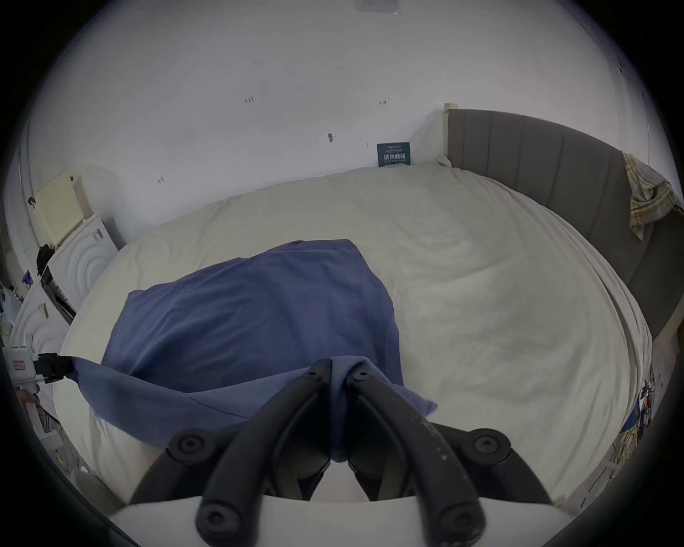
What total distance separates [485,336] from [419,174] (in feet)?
2.224

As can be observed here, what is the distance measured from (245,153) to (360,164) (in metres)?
0.575

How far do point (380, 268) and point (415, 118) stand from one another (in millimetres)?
940

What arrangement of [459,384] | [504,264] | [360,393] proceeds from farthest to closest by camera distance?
[504,264], [459,384], [360,393]

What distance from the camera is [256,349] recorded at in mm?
245

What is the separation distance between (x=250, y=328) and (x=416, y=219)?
1.291 ft

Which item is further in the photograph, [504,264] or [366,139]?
[366,139]

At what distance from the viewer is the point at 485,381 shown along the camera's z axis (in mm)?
172

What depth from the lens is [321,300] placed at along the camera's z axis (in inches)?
11.33

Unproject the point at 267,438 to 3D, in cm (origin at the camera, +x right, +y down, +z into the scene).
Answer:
(-2.3, 5.0, 4.6)

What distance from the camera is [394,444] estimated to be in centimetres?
4.6

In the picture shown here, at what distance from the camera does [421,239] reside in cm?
36.8

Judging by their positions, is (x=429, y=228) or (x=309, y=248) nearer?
(x=309, y=248)

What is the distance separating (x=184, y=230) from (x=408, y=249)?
2.700 ft

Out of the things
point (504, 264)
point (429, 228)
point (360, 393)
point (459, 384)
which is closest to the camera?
point (360, 393)

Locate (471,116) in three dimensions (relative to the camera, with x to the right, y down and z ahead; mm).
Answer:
(525, -639, 542)

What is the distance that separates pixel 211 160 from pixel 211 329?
937mm

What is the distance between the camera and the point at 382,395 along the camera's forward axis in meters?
0.070

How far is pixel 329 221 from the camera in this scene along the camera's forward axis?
472 mm

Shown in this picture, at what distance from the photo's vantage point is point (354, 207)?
1.689 ft

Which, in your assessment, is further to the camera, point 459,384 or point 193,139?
point 193,139

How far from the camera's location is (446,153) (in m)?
0.815

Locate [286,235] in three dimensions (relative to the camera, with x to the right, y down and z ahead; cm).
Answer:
(-12.9, -9.0, 45.2)
